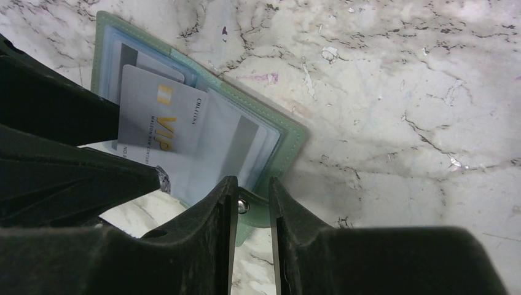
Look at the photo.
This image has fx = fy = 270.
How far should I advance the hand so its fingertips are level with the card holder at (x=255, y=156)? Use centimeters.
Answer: about 2.3 centimeters
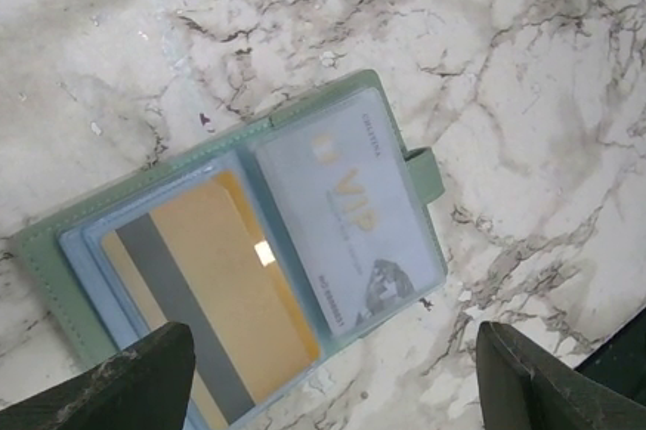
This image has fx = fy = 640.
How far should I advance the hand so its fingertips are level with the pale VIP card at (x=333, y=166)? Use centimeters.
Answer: about 11.1 centimeters
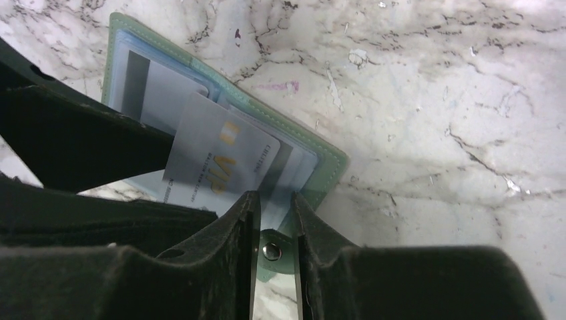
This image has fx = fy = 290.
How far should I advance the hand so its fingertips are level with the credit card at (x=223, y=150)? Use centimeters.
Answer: about 2.5 centimeters
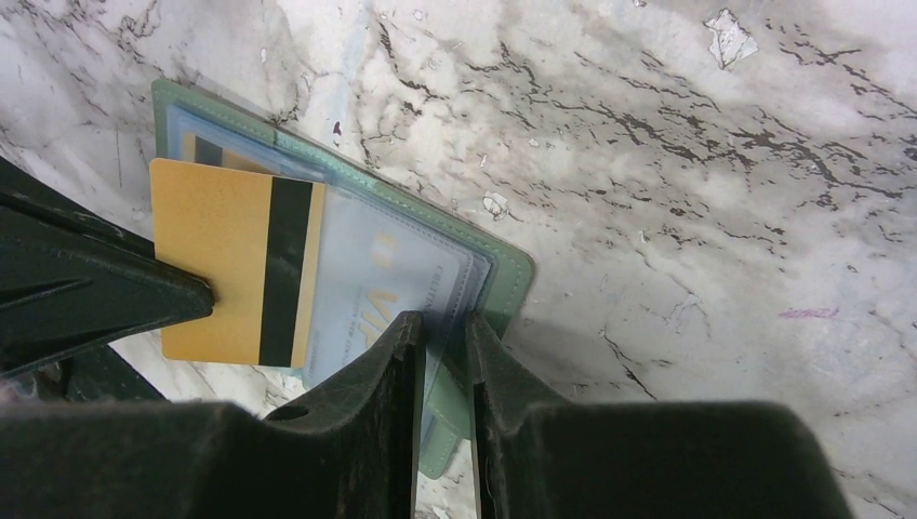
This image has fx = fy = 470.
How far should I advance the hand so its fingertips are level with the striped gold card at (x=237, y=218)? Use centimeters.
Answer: about 3.4 centimeters
